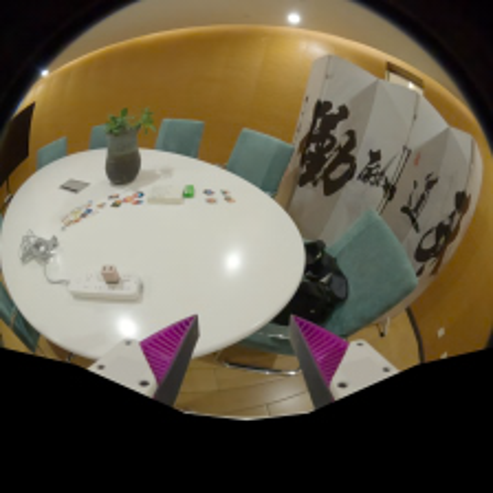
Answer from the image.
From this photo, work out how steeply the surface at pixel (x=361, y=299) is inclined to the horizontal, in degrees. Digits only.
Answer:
74
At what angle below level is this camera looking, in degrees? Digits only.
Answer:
41
